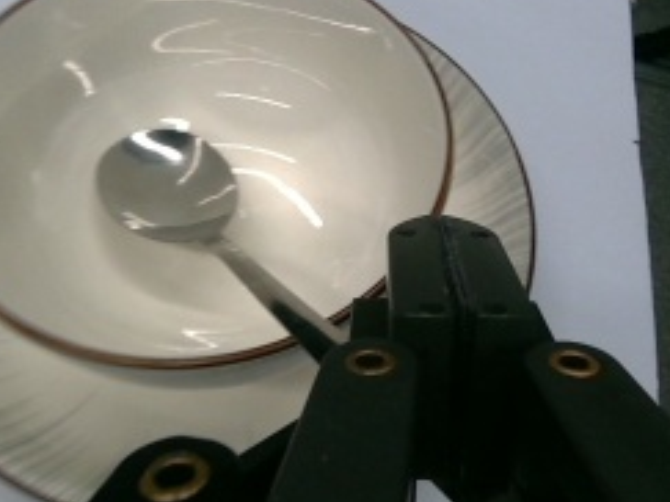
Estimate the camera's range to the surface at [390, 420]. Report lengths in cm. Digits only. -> 6.3
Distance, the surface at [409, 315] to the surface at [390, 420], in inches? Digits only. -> 0.8
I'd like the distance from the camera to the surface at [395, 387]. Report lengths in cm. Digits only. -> 6.9
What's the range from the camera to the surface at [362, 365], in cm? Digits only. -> 7.5
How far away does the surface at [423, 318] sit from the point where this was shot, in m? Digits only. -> 0.081
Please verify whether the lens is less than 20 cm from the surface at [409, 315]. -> Yes
